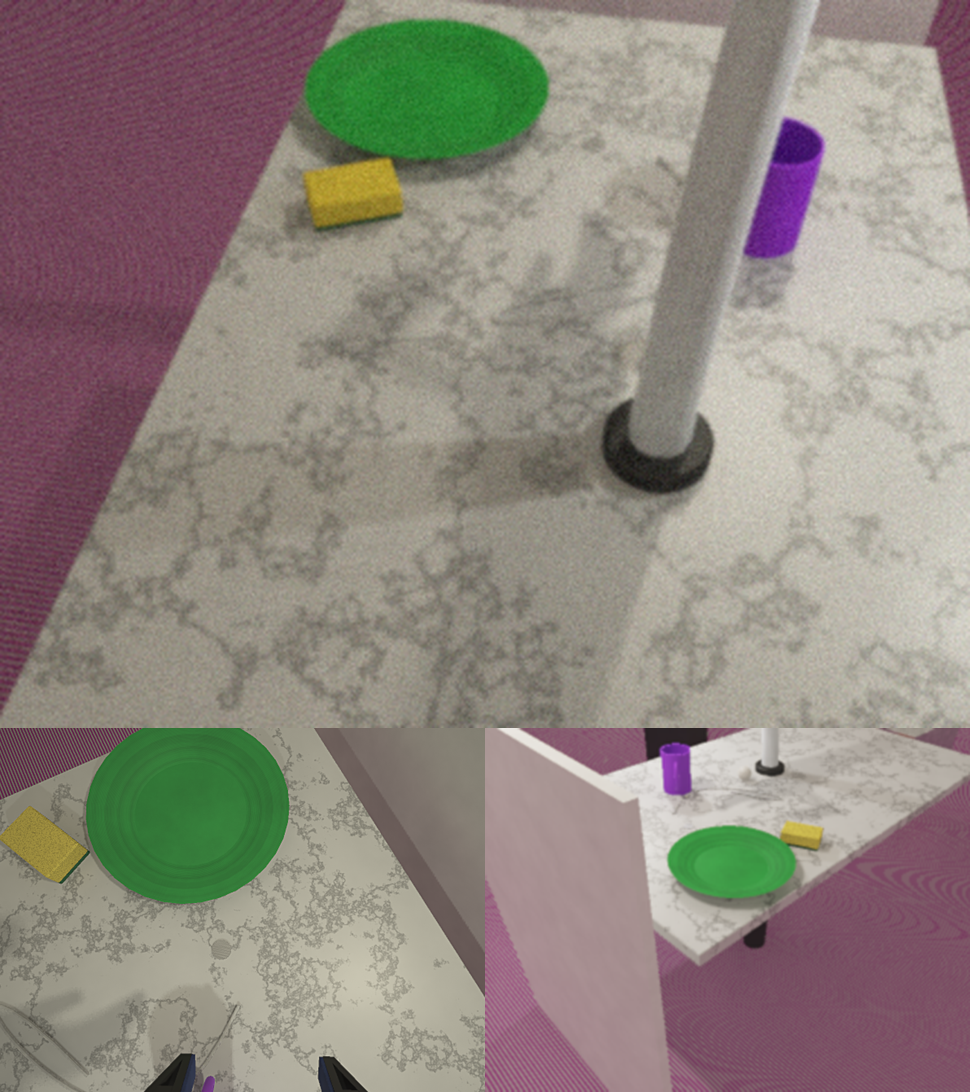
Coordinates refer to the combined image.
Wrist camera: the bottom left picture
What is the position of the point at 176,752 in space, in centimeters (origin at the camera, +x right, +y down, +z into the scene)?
(-9.4, -22.5, 44.6)

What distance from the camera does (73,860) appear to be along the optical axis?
0.410 meters

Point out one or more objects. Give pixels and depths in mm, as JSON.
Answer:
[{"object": "sponge", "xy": [44, 845], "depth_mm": 397}, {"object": "plate", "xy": [187, 810], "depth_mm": 434}, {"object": "coin", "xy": [221, 950], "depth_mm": 400}]

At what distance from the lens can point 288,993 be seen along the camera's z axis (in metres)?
0.390

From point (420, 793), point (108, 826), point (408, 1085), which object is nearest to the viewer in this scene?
point (408, 1085)

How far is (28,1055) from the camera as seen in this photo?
0.379 m

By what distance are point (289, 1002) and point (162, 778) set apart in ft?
1.154

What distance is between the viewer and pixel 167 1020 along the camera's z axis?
387mm

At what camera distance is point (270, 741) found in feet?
1.497

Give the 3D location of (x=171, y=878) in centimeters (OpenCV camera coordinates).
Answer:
(-9.3, -4.2, 40.9)

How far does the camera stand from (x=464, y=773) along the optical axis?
0.372 meters

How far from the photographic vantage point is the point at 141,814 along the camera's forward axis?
0.434 metres

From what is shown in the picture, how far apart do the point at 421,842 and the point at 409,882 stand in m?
0.126

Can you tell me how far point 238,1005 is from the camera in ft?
1.275

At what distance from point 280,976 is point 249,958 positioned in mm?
45

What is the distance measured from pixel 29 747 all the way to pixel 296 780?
135.9cm

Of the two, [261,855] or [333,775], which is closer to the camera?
[261,855]
